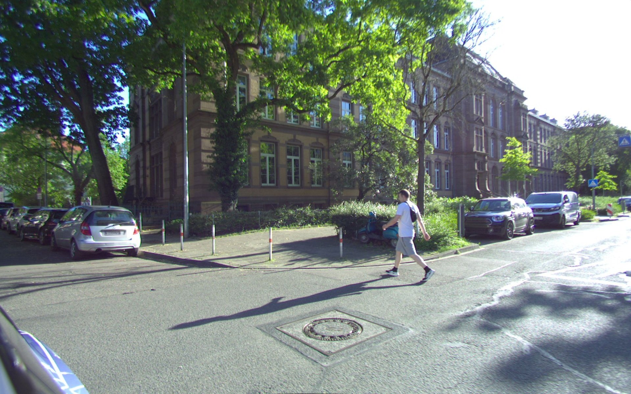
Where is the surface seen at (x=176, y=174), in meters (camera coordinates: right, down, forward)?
(-9.70, -1.49, 23.75)

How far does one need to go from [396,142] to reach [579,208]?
429 inches

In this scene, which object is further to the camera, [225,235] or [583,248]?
[225,235]

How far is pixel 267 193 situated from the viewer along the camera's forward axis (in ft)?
73.8

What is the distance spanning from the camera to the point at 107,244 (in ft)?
31.7

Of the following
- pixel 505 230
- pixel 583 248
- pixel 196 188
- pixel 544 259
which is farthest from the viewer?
pixel 196 188

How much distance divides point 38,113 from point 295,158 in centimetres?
1827

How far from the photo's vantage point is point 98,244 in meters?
9.49

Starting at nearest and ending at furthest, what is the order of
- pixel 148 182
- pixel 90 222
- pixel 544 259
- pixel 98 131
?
pixel 544 259
pixel 90 222
pixel 98 131
pixel 148 182

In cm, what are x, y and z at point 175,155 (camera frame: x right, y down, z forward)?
(-913, -266, 2213)

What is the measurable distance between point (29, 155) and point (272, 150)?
73.0ft

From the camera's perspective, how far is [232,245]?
35.7 feet

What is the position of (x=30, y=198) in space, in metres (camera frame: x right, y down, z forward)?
(-32.03, 0.30, 37.52)

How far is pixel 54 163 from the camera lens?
104ft

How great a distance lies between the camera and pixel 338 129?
26.9m

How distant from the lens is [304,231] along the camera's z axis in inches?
544

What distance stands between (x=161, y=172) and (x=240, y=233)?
53.6ft

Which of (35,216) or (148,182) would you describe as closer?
(35,216)

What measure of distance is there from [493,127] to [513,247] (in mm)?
42646

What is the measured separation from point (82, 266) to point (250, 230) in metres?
6.73

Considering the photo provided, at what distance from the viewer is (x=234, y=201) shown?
1689 centimetres

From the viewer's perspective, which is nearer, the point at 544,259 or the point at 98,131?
the point at 544,259

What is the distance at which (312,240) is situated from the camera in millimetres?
11705
